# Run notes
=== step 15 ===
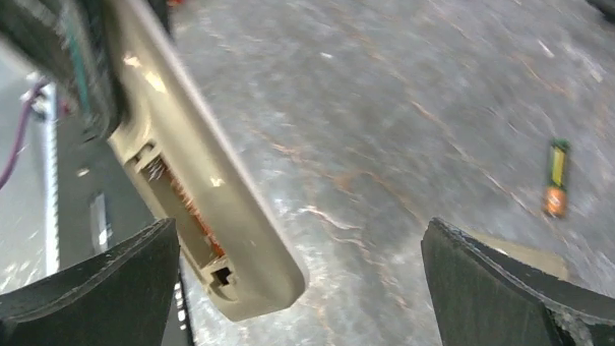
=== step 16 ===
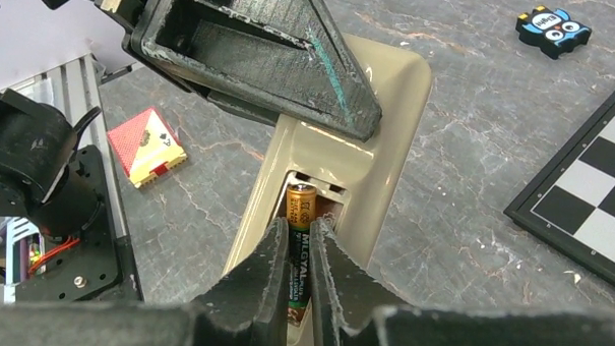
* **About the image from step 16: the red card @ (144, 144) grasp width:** 7 cm
